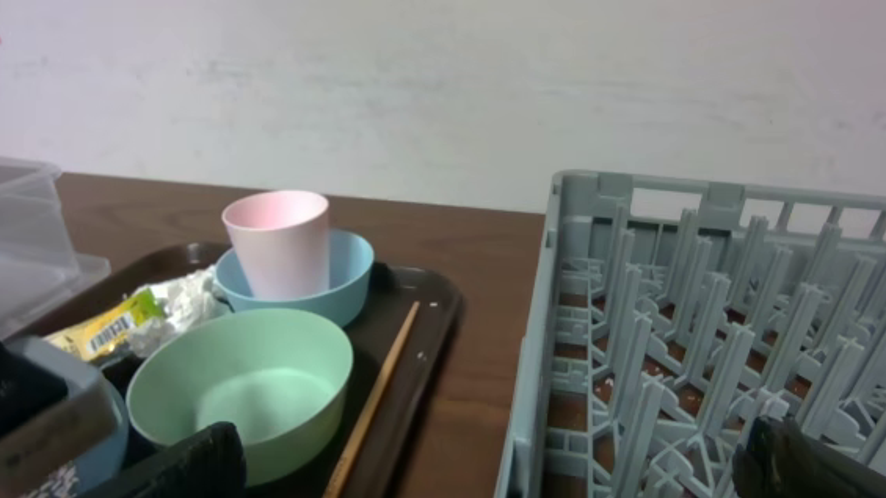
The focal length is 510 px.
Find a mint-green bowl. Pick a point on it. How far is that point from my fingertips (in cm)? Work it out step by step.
Where the fingertips would meet: at (481, 466), depth ≈ 9.5 cm
Mint-green bowl: at (253, 370), depth ≈ 34.0 cm
Ahead = object depth - fingertip depth = 34.0 - 9.5 = 24.5 cm
Right of the fingertips ≈ -15.4 cm
Down from the fingertips ≈ 2.6 cm
Total distance = sqrt(ahead^2 + right^2 + down^2) = sqrt(24.5^2 + (-15.4)^2 + 2.6^2) = 29.1 cm
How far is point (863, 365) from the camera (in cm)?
33.5
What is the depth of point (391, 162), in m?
0.614
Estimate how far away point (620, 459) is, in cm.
26.0
